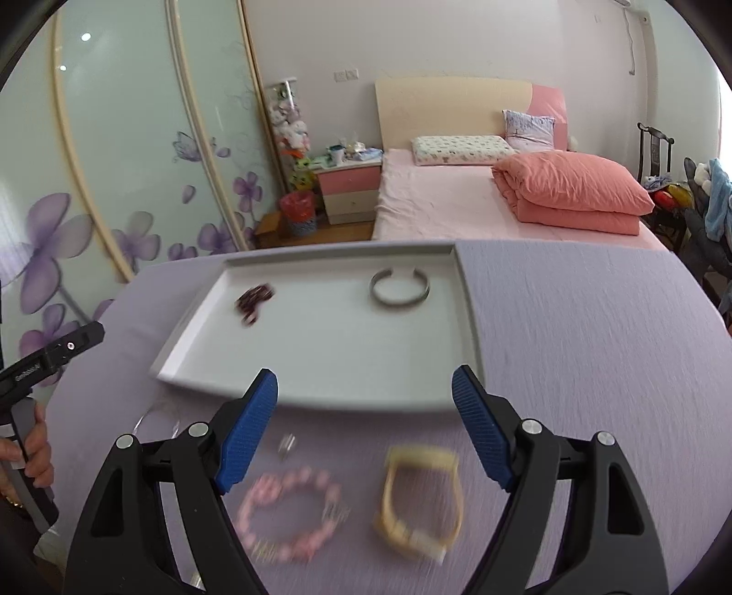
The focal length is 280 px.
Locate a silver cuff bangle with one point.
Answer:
(399, 287)

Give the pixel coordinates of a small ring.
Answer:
[286, 446]

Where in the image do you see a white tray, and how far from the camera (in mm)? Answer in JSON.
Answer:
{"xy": [220, 348], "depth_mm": 292}

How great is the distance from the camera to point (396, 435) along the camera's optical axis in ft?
0.650

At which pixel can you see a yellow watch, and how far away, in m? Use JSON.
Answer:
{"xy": [421, 499], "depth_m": 0.157}

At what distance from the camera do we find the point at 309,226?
77.67 inches

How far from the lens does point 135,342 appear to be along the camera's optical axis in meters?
0.324

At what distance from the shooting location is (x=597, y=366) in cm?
19.8

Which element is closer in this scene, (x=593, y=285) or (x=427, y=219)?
(x=593, y=285)

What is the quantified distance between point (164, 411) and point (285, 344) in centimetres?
16.4

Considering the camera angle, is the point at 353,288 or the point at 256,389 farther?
the point at 353,288

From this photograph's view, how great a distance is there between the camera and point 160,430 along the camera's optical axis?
21.5cm

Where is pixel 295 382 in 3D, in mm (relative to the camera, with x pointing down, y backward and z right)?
(79, -246, -64)

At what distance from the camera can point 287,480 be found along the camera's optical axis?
17.4cm

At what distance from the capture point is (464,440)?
0.185m

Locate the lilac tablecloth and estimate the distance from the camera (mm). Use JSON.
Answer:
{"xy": [595, 343], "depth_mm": 217}

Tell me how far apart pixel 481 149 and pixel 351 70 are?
3.632ft

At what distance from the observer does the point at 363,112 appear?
177.3cm

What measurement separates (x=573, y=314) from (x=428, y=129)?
6.383ft

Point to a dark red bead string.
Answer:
[254, 298]

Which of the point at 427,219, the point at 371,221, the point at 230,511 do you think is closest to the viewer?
the point at 230,511

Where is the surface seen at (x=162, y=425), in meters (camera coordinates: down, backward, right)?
(0.136, -0.219, -0.216)

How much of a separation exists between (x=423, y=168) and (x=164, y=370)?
162.3cm
